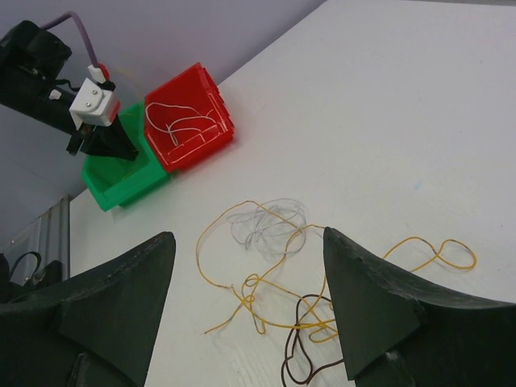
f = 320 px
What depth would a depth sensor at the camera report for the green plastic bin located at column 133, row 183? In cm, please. 48.9 centimeters
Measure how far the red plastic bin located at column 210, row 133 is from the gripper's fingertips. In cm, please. 34.9 centimeters
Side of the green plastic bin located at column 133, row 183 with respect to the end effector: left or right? left
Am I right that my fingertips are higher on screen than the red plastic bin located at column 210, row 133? no
